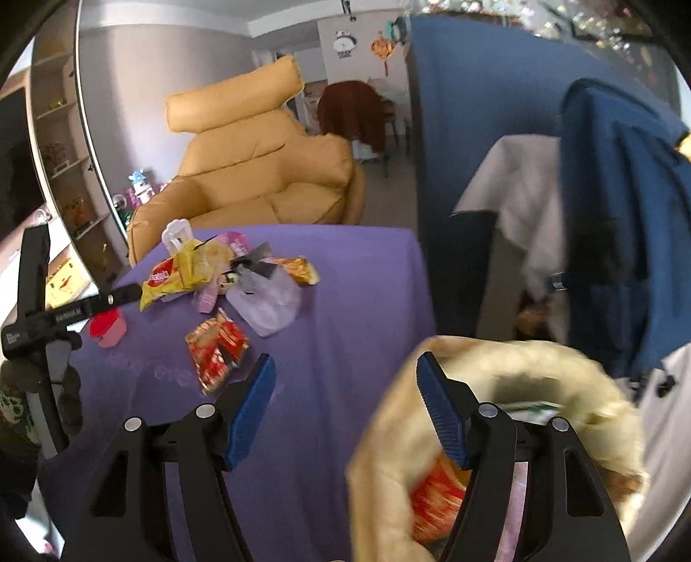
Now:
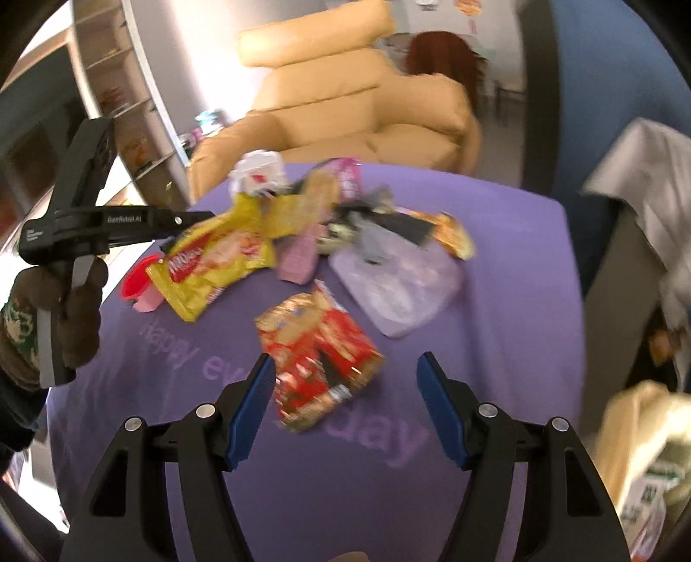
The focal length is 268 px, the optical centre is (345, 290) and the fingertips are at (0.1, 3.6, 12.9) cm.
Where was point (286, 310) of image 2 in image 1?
[202, 329]
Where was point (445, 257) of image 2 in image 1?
[292, 284]
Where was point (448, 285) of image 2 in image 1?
[297, 303]
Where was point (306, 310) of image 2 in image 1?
[213, 327]
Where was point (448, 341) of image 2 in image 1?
[300, 335]
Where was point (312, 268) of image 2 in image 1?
[215, 301]
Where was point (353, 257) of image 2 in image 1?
[238, 291]
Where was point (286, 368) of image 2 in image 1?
[203, 360]
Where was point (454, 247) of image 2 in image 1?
[305, 277]
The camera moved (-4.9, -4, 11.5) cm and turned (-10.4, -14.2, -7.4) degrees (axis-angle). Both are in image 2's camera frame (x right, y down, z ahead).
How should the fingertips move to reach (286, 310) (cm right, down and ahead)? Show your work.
In image 1: (202, 329)
Lens distortion: large, but it mostly cancels out here
With the camera's turn undone = (202, 329) rotated by (10.4, 14.2, 7.4) degrees = (279, 266)
Shift in y = 266 - 310 = -44 px
Pixels from centre = 266 - 290 = -24 px
Depth = (focal length * move down - pixels from centre * move ahead) / shift = (268 * (-4) - (-24) * 11.5) / (-44) = (-1072 - (-276)) / (-44) = -796 / (-44) = 18.1 cm
Right of the camera = (x - centre x) * depth / focal length = (286 - 345) * 18.1 / 268 = -4.0 cm
Down from the camera = (y - centre y) * depth / focal length = (310 - 290) * 18.1 / 268 = 1.4 cm
Offset = (right, down, depth) - fingertips = (-4.0, 1.4, 18.1) - (0.1, 3.6, 12.9) = (-4.1, -2.2, 5.2) cm
If I closed now, would that point be between the fingertips? no
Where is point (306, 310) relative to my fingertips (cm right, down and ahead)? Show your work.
In image 1: (213, 327)
Lens distortion: small
With the camera's turn undone = (213, 327) rotated by (10.4, 14.2, 7.4) degrees = (288, 265)
Shift in y = 265 - 310 = -45 px
Pixels from centre = 265 - 290 = -25 px
Depth = (focal length * move down - pixels from centre * move ahead) / shift = (268 * (-4) - (-25) * 11.5) / (-45) = (-1072 - (-287.5)) / (-45) = -784.5 / (-45) = 17.4 cm
Right of the camera = (x - centre x) * depth / focal length = (306 - 345) * 17.4 / 268 = -2.5 cm
Down from the camera = (y - centre y) * depth / focal length = (310 - 290) * 17.4 / 268 = 1.3 cm
Offset = (right, down, depth) - fingertips = (-2.5, 1.3, 17.4) - (0.1, 3.6, 12.9) = (-2.6, -2.3, 4.5) cm
If I closed now, would that point be between the fingertips? no
